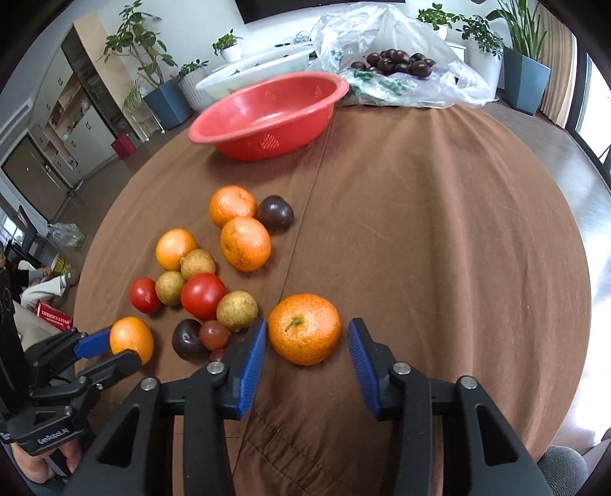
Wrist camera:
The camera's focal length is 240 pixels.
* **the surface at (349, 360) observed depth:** 0.122 m
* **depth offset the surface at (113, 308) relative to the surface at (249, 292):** 0.029 m
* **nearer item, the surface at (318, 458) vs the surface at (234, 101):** the surface at (318, 458)
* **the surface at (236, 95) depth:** 0.266 m
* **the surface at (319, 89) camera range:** 0.249 m
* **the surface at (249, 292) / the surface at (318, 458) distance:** 0.118 m
